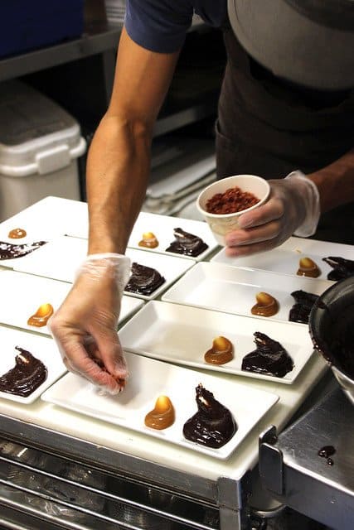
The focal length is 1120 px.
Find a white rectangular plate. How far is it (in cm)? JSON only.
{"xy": [168, 386], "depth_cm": 153.8}
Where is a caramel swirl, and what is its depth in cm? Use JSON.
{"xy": [161, 414], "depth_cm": 146.5}
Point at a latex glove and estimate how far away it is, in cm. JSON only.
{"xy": [94, 321], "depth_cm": 153.6}
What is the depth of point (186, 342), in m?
1.65
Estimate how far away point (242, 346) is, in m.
1.63
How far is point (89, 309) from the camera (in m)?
1.54
